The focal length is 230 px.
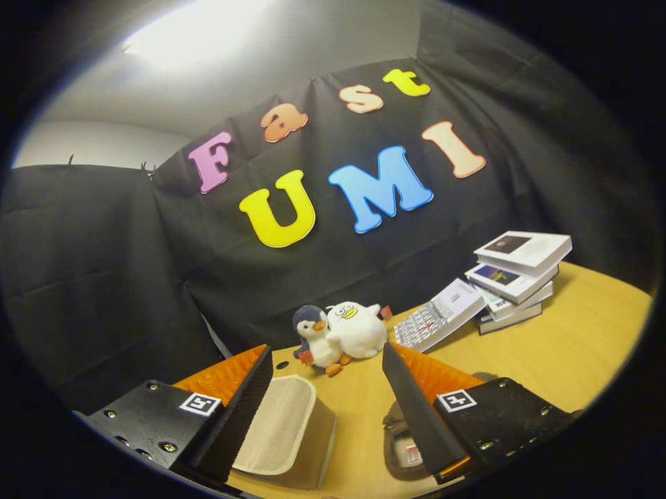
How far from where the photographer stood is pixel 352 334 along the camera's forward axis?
0.562m

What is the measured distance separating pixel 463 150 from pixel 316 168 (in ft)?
2.136

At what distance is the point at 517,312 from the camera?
0.363 m

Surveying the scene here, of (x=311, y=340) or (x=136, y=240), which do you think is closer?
(x=311, y=340)

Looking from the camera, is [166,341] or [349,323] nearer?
[349,323]

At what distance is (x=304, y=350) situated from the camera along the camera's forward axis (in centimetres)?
56.3

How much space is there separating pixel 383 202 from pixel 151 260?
1062mm

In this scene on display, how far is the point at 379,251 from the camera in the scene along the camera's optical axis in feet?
2.881

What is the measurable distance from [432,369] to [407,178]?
875mm

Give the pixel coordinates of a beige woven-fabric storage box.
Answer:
[286, 434]

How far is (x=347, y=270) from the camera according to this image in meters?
0.902

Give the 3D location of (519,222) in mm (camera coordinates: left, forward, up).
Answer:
(-852, 770, 155)

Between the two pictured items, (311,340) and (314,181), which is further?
(314,181)

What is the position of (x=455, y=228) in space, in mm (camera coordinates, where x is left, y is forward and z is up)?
(-495, 826, 102)

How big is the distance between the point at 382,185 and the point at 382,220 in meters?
0.159

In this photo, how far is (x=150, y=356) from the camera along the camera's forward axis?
58.6 cm

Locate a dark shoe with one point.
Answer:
[400, 448]

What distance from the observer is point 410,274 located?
0.866 meters

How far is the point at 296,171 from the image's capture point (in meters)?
0.896
